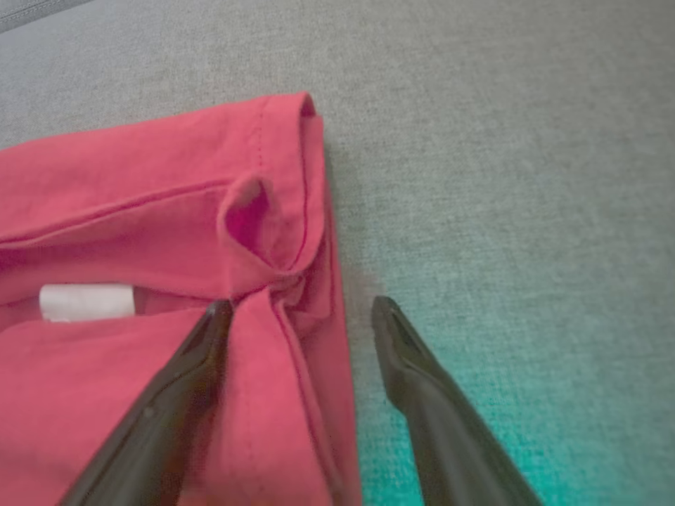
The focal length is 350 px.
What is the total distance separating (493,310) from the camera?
0.332 ft

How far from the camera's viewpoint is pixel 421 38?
160 mm

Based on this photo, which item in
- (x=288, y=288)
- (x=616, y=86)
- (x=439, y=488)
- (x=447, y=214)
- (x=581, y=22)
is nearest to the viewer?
(x=439, y=488)

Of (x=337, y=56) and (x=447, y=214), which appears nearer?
(x=447, y=214)

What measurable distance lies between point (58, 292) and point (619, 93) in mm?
206

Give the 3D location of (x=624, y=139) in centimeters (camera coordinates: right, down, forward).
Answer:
(9.5, -3.8, 12.6)

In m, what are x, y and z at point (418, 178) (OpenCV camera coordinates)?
(0.027, -0.025, 0.123)

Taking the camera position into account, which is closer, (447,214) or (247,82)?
(447,214)

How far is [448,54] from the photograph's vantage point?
15.3cm

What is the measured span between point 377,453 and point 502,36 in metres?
0.168

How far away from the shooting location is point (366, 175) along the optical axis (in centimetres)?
12.5

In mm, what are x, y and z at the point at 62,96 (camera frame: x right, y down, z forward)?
(-143, -83, 168)

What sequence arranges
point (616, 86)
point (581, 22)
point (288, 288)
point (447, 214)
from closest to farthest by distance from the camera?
point (288, 288) < point (447, 214) < point (616, 86) < point (581, 22)

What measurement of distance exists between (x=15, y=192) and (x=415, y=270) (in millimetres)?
146

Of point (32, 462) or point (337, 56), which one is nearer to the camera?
point (32, 462)

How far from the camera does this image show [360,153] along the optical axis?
130 mm

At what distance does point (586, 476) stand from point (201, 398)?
93 millimetres

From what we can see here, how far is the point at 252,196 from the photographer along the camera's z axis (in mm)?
98

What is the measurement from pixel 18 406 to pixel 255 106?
0.114 meters

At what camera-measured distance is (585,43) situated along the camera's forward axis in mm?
152

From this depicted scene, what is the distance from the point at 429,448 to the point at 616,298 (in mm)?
72

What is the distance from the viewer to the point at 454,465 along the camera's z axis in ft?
0.199

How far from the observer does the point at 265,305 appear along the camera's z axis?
0.298ft
